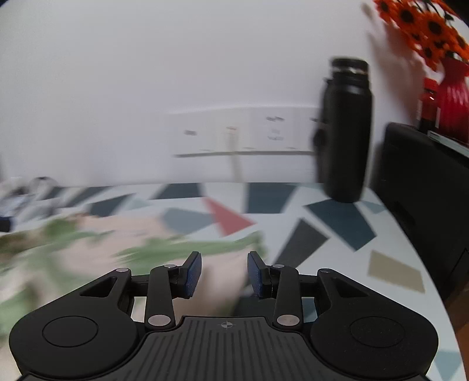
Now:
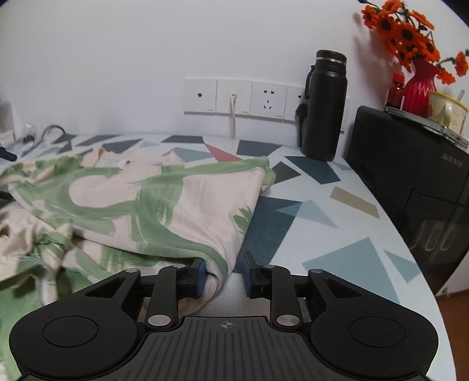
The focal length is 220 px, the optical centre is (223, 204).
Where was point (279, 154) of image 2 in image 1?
[297, 204]
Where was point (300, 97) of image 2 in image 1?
[314, 120]
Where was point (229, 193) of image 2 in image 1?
hidden
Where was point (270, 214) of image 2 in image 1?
hidden
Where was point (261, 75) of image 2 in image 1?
[263, 98]
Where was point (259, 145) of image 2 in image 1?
[270, 187]
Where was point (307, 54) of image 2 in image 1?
[316, 65]
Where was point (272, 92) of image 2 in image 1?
[280, 119]
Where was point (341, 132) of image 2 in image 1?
[367, 156]
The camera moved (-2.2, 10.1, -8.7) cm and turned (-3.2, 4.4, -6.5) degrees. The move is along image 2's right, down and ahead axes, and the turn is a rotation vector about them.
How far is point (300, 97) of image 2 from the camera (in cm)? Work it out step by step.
Match in image 1: (314, 120)
Lens distortion: too large to triangulate
Depth ≈ 48.9 cm
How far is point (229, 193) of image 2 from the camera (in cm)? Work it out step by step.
Match in image 1: hidden, so can't triangulate
Depth ≈ 21.5 cm
